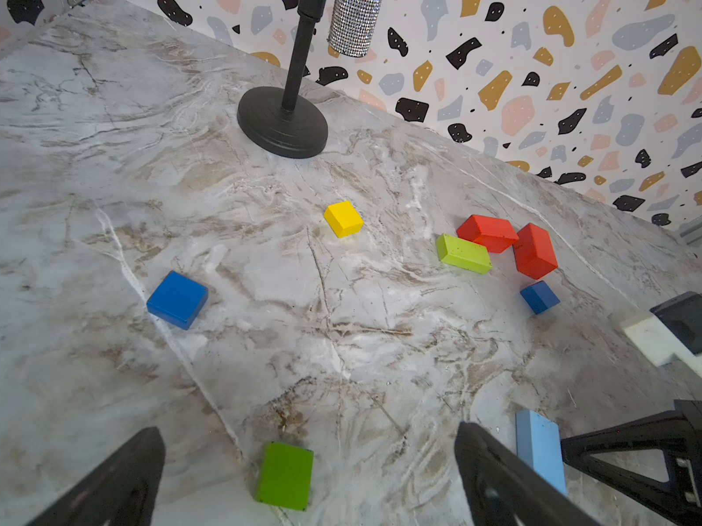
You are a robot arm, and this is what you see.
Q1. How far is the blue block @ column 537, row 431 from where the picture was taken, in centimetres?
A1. 24.5 cm

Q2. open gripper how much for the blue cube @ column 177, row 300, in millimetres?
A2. 33 mm

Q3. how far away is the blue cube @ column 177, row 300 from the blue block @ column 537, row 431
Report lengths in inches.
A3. 11.9 in

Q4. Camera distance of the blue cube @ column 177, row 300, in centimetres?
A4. 20.9 cm

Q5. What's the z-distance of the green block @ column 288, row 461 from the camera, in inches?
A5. 7.1 in

